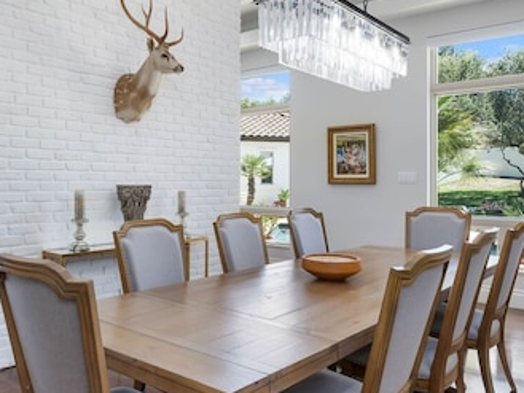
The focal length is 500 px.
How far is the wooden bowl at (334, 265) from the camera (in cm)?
243.6
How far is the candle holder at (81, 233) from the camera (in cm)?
340.2
